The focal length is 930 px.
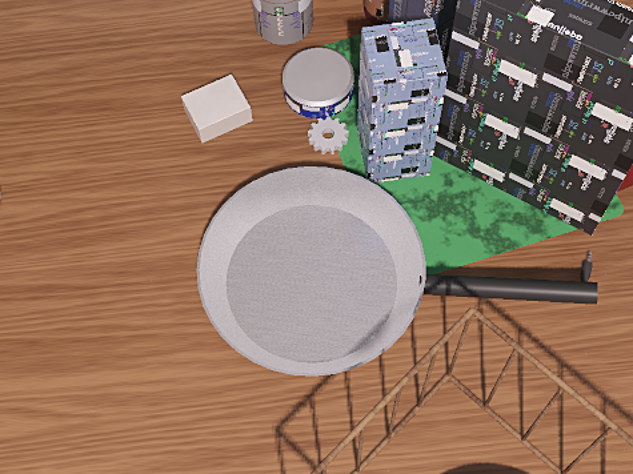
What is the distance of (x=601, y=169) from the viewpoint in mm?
937

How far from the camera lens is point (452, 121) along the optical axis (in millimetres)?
1012

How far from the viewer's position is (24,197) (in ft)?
3.54

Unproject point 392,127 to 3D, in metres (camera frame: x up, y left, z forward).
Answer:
(0.114, -0.078, 0.974)

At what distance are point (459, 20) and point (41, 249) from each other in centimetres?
52.5

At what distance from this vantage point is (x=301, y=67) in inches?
43.60

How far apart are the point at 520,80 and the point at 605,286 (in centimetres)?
26.3

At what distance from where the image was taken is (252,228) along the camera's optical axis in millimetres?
1052

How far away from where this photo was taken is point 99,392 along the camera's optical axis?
97.7 cm

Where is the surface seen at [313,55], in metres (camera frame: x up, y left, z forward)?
(0.217, 0.003, 1.115)

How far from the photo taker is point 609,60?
0.81 meters

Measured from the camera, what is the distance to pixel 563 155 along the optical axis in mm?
952

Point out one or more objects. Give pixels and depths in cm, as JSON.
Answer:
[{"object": "pan", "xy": [329, 272], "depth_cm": 102.8}]

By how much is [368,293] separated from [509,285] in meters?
0.15
